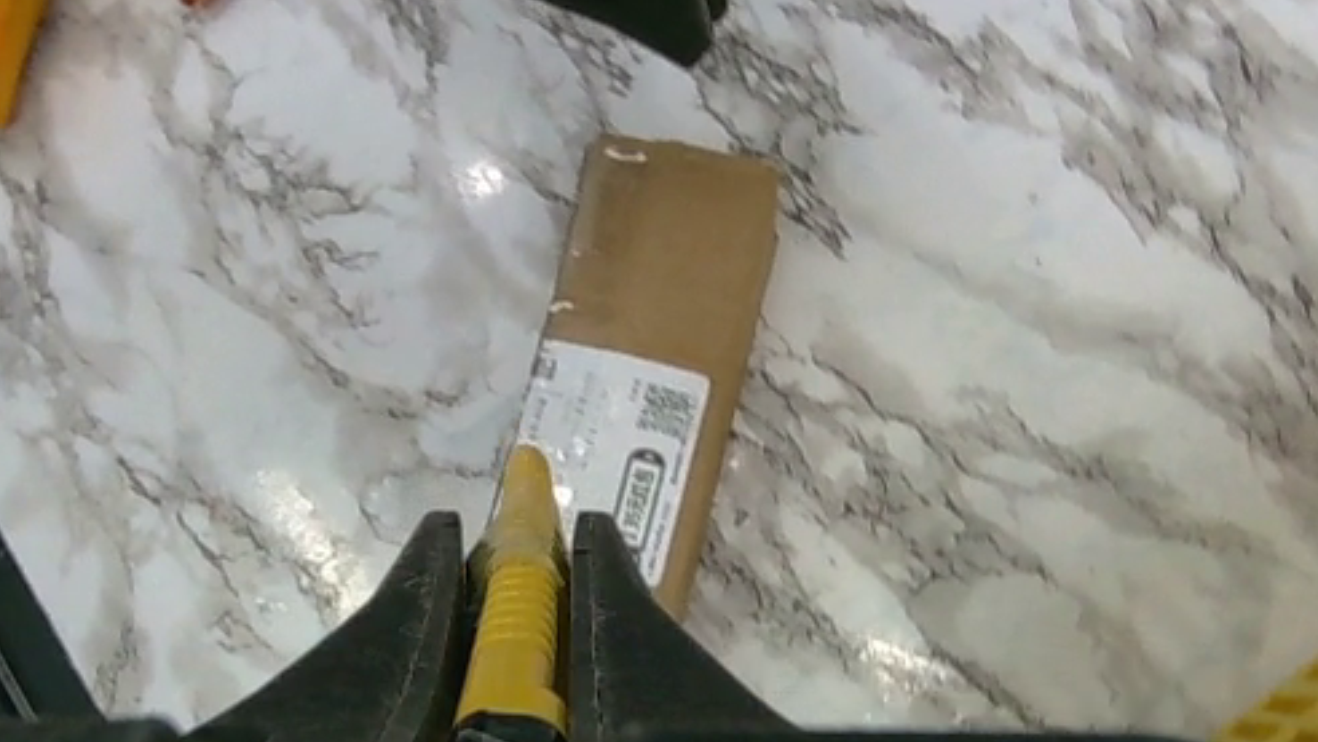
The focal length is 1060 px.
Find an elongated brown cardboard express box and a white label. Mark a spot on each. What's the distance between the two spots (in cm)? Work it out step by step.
Elongated brown cardboard express box: pixel (673, 237), depth ≈ 38.0 cm
White label: pixel (612, 419), depth ≈ 36.9 cm
Difference across the image ≈ 6.9 cm
Depth difference = 38.0 − 36.9 = 1.1 cm
Straight-line distance = √(difference across the image² + depth difference²) = √(6.9² + 1.1²) = 7.0 cm
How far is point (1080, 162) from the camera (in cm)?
43.8
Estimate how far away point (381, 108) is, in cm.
49.6
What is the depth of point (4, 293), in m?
0.511
